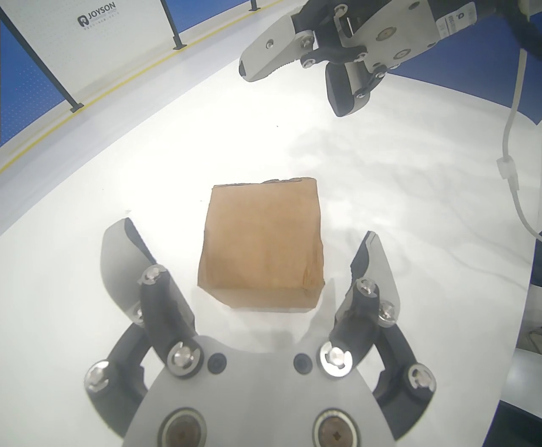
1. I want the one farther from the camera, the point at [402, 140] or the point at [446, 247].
The point at [402, 140]
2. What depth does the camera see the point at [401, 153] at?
0.253 m
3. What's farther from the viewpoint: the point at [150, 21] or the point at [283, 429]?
The point at [150, 21]
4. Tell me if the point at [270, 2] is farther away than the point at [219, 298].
Yes
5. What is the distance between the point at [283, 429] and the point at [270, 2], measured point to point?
4.265 m
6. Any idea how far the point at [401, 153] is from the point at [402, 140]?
0.026 m
